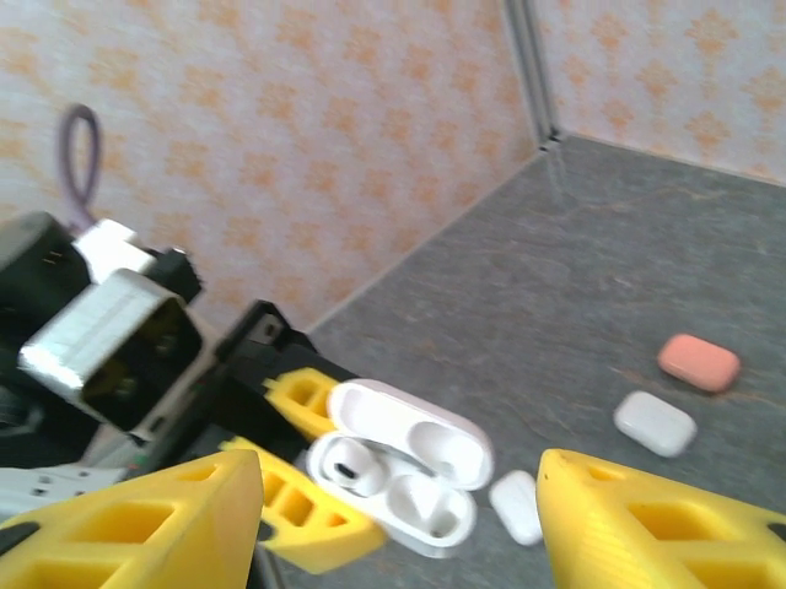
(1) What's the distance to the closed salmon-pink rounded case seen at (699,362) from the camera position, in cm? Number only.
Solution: 43.6
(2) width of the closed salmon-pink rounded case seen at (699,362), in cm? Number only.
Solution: 4.3
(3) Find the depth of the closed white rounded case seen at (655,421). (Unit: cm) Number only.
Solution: 41.6
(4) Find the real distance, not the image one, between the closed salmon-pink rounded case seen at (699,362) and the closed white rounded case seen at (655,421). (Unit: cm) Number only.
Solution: 7.4
